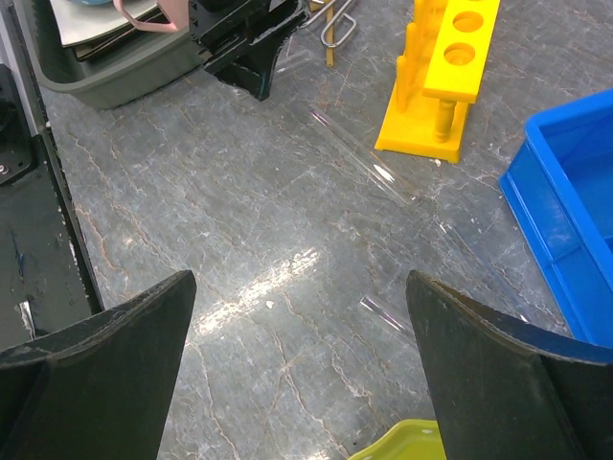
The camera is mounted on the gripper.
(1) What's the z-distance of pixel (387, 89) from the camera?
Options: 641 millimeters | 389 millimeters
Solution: 389 millimeters
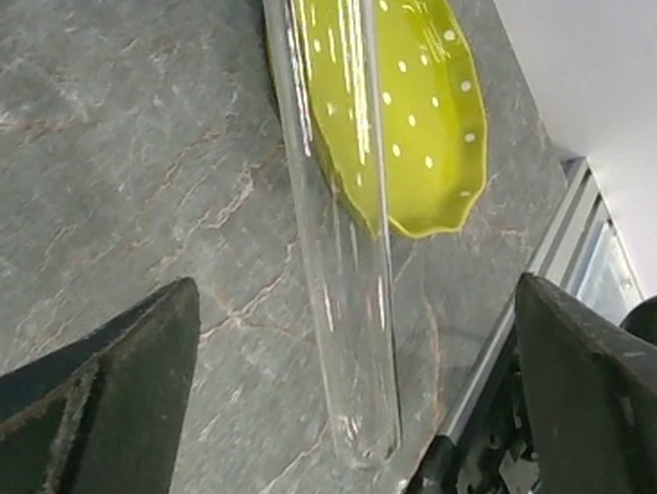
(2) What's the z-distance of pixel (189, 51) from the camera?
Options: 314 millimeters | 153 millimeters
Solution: 314 millimeters
